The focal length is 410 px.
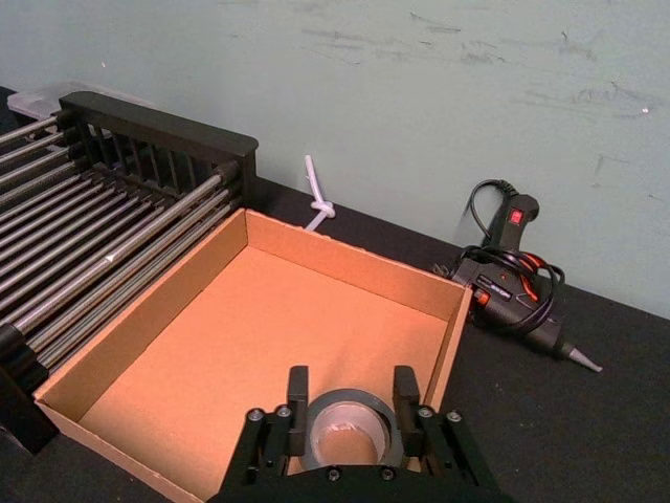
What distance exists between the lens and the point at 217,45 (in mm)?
399

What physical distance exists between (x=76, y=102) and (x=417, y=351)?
377 mm

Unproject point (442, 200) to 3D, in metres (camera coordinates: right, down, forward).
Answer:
(0.099, -0.054, 0.390)

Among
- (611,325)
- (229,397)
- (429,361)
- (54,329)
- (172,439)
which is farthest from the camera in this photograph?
(611,325)

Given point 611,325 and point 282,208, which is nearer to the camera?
point 611,325

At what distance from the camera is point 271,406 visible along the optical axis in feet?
0.864

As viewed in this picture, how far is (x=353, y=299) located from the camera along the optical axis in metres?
0.337

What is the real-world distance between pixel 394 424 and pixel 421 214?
23.1 centimetres

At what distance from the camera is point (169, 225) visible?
30.0 centimetres

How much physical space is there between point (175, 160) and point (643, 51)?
0.364 metres

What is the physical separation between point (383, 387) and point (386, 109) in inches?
9.18

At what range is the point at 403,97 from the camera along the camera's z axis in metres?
0.349

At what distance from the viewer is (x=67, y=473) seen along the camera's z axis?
22.7 centimetres

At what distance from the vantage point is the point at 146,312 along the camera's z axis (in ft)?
0.904

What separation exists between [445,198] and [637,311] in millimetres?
189

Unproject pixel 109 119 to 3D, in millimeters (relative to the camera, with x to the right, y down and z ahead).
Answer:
(-207, -125, 371)

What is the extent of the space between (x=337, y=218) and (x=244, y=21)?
0.200 metres

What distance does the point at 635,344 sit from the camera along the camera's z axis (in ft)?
1.058

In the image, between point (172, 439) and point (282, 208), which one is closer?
point (172, 439)

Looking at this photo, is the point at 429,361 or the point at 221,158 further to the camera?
the point at 221,158

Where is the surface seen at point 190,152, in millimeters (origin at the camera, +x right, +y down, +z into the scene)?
(-126, -90, 350)

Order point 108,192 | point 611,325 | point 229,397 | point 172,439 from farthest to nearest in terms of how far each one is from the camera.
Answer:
point 108,192 > point 611,325 > point 229,397 > point 172,439

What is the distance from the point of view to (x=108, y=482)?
0.224m
